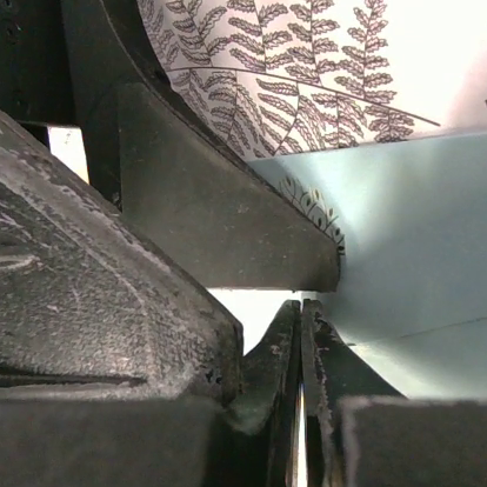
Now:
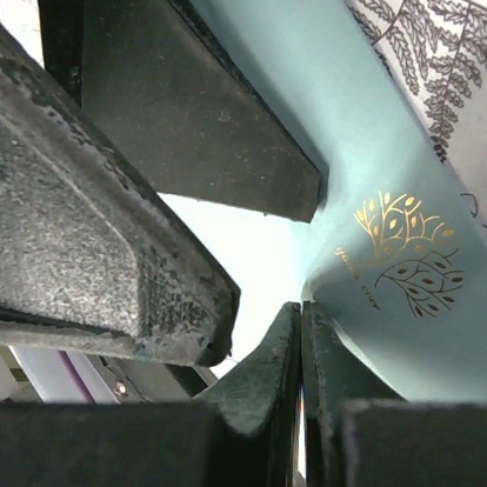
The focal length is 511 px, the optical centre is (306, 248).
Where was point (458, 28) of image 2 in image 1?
[334, 111]
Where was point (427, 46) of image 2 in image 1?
[320, 127]
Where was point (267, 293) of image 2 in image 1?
hidden
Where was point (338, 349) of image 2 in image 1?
on the gripper
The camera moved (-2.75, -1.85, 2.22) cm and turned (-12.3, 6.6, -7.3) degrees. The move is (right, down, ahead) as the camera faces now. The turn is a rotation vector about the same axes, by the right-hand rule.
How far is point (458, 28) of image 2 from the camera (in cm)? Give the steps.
Match in image 1: (334, 111)
Lens distortion: small
Corrected for the turn = (334, 111) rotated by (12.3, -6.6, 7.3) degrees = (301, -14)
Disparity in x = 301 - 458 = -157 px
Pixels from centre = 301 - 306 = -5 px
Depth = (focal length · move right - pixels from centre · move ahead) / disparity = (511 · (-2.75) - (-5) · 2.22) / (-157) = (-1405.25 - (-11.1)) / (-157) = -1394.15 / (-157) = 8.9 cm
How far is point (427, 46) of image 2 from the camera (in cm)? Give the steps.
Match in image 1: (320, 127)
Lens distortion: small
Corrected for the turn = (320, 127) rotated by (12.3, -6.6, 7.3) degrees = (284, 2)
Disparity in x = 284 - 427 = -143 px
Pixels from centre = 284 - 306 = -22 px
Depth = (focal length · move right - pixels from centre · move ahead) / disparity = (511 · (-2.75) - (-22) · 2.22) / (-143) = (-1405.25 - (-48.84)) / (-143) = -1356.41 / (-143) = 9.5 cm
